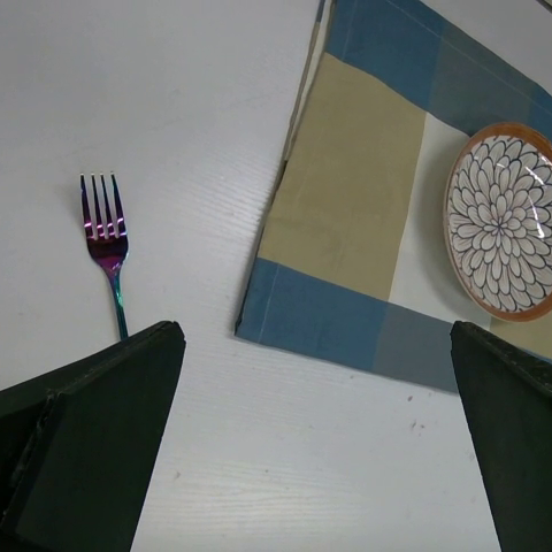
Q: Which way should I jog the tool to line it up with the plate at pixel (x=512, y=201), left or right?
A: Right, judging by the image.
Q: If we only count the gripper's forward direction, how far is the plate from the fingertips?
A: I'd say 299 mm.
Q: How much do the fingers need to go left or right to get in line with the fork?
A: My estimate is 153 mm left.
Q: How far off is the fork from whoever took this picture?
A: Looks like 314 mm.
